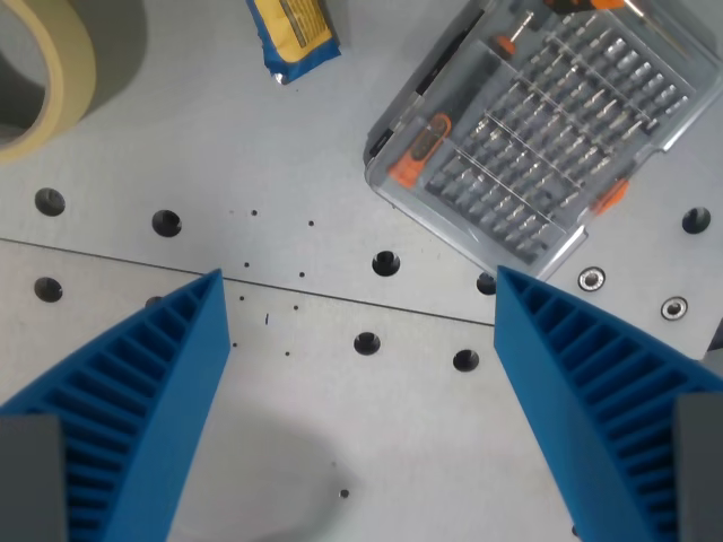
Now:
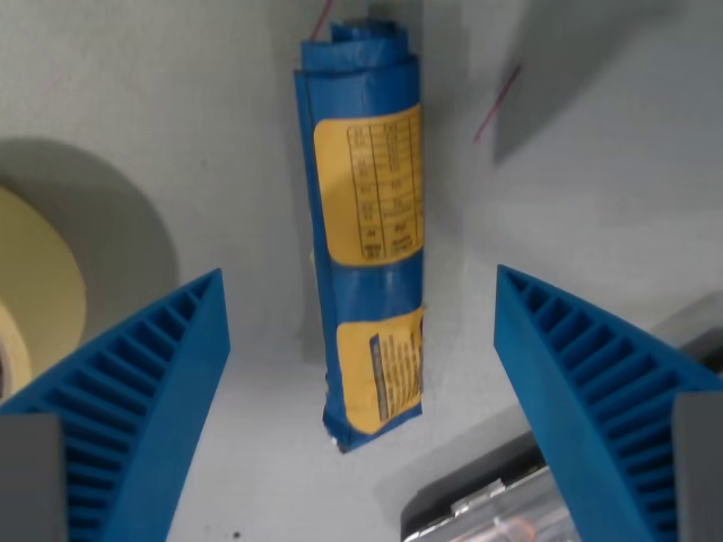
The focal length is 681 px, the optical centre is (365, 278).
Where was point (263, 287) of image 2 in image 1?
out of view
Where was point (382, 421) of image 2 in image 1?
[303, 49]
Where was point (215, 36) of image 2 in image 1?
out of view
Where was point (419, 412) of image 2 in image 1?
[337, 50]
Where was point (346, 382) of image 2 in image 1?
[266, 22]
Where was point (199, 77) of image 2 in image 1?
out of view
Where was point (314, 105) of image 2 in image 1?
out of view
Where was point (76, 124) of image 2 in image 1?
out of view
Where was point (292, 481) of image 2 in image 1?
[277, 153]
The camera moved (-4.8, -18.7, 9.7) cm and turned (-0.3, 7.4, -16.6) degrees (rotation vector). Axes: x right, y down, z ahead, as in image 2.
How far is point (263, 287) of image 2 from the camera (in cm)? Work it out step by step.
Match in image 1: out of view, so can't triangulate
Depth by eye ≈ 26.3 cm
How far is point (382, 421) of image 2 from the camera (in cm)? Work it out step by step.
Match in image 1: (303, 49)
Lens distortion: small
With the camera's turn undone = (303, 49) rotated by (0.3, -7.4, 16.6) degrees = (284, 21)
Shift in y = 21 - 421 = -400 px
Pixels from centre = 21 - 278 = -257 px
Depth = (focal length * move down - pixels from centre * move ahead) / shift = (681 * (-18.7) - (-257) * 9.7) / (-400) = (-12734.7 - (-2492.9)) / (-400) = -10241.8 / (-400) = 25.6 cm
